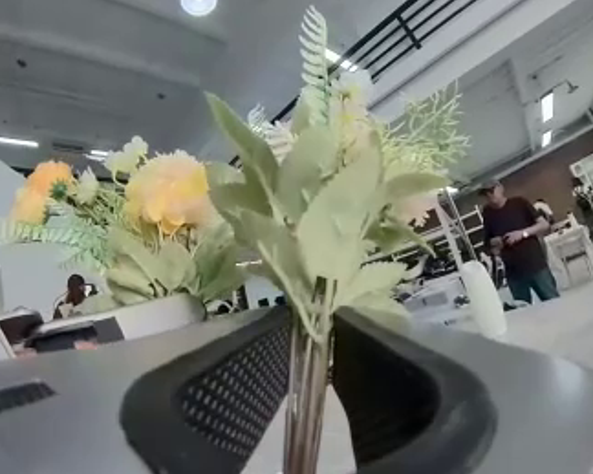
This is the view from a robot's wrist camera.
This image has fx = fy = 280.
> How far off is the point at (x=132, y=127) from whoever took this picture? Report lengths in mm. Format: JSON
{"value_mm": 6049}
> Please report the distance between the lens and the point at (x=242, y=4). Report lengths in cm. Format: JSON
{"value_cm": 376.6}
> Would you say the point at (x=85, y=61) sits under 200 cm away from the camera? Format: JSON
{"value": false}
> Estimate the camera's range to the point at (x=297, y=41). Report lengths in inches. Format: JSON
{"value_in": 182.8}
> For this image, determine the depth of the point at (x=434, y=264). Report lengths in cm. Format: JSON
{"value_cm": 245.2}
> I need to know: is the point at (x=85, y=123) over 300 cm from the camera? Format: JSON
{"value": true}
